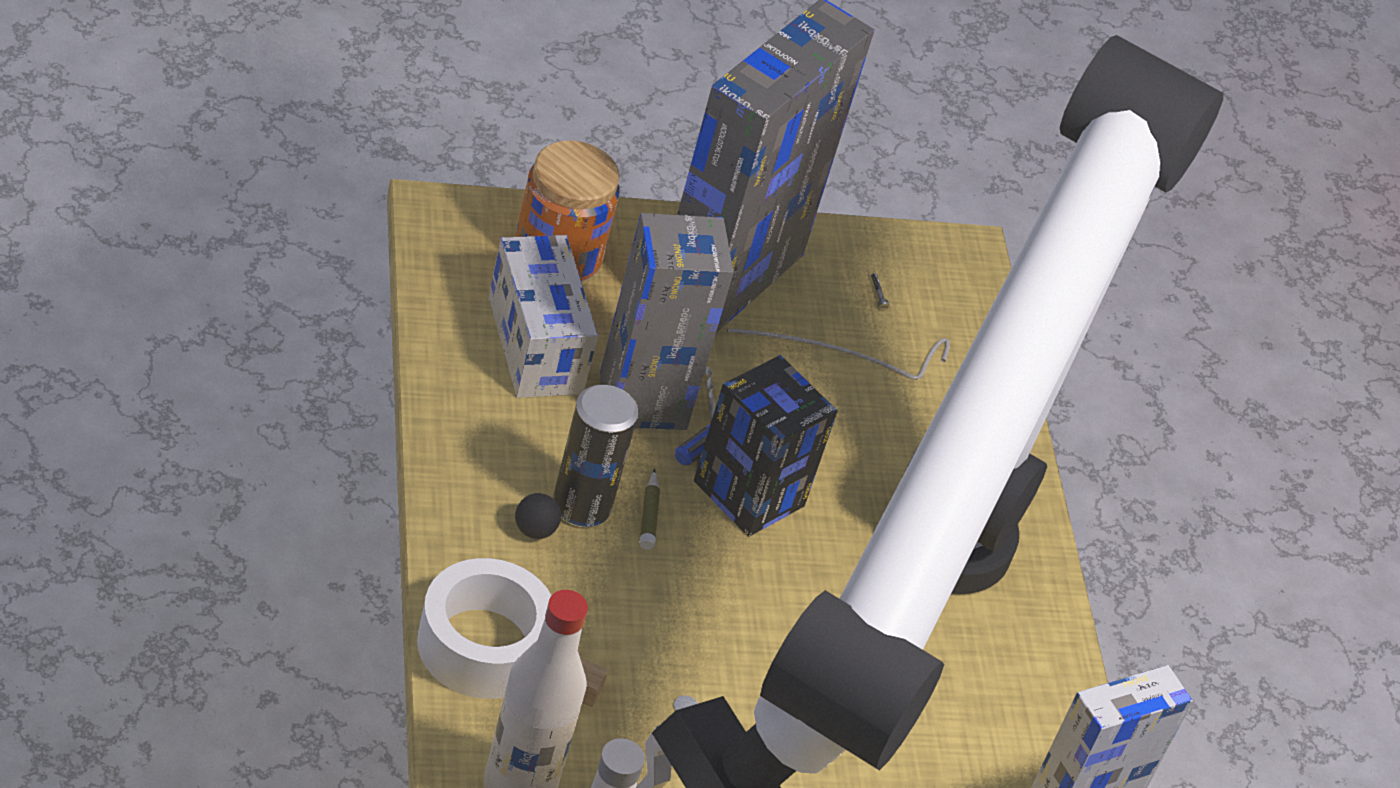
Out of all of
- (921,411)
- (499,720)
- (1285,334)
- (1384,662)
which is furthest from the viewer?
(1285,334)

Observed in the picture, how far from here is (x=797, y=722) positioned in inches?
82.51

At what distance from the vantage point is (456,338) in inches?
106.83

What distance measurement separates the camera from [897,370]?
279.5cm

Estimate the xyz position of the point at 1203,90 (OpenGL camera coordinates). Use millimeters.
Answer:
(394, 238, -2332)

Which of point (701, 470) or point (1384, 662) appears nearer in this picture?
point (701, 470)

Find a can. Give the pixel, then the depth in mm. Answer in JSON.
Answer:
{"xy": [595, 455], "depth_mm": 2518}

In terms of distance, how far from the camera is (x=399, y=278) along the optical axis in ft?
9.024

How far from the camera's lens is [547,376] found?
8.747 feet

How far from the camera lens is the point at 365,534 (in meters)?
3.365

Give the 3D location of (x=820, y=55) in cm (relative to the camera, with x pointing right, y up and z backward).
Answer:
(10.7, 29.9, -263.2)

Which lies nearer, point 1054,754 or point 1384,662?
point 1054,754

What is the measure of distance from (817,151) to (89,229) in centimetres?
121.3

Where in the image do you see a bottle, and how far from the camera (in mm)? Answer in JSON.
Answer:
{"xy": [541, 702], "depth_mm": 2272}

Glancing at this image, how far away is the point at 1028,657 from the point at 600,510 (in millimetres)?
394

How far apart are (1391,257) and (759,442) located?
1759mm

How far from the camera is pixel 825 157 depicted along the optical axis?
9.064 ft

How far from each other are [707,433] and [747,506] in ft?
0.321

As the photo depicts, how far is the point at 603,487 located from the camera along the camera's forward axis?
255.0 cm
